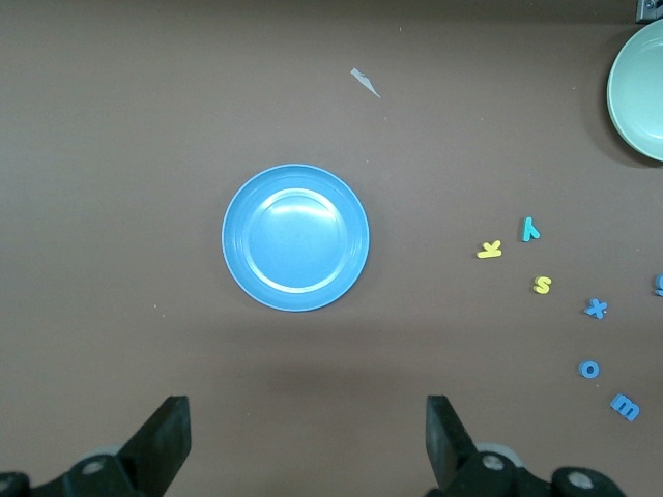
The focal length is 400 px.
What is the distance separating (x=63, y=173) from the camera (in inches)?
21.85

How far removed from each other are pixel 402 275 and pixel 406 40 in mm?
328

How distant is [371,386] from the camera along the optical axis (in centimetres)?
57.3

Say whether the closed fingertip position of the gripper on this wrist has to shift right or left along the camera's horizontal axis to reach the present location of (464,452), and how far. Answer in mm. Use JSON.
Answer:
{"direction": "right", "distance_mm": 47}

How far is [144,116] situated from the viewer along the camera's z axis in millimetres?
554

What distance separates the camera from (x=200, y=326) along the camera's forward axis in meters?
0.566

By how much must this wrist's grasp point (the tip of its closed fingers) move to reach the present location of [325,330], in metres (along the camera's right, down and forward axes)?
(-0.002, 0.048, 0.405)

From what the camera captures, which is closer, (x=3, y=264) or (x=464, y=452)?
(x=464, y=452)

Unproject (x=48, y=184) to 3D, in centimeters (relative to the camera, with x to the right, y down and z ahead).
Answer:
(-40.0, -9.5, 55.5)

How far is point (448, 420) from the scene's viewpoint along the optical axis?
0.418 feet

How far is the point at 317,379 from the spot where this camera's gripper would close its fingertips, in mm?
424

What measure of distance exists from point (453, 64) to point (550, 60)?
0.139 m

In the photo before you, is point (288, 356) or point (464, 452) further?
point (288, 356)

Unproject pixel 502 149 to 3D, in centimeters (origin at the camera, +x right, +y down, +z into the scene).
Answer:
(23.7, -14.6, 56.3)

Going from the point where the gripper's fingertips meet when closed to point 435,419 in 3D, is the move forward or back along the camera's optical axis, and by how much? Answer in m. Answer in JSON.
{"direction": "back", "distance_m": 0.030}

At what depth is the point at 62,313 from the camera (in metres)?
0.563

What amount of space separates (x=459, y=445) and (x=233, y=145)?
518 millimetres

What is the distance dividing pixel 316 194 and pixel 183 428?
43.5cm

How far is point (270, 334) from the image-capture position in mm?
568

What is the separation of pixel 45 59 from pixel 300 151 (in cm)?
37.4

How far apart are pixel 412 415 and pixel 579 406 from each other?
24.5cm

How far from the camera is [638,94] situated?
0.557 m

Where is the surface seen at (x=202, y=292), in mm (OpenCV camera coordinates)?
(-186, 56, 564)

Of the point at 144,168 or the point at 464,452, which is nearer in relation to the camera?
the point at 464,452

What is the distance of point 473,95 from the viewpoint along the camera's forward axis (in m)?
0.560
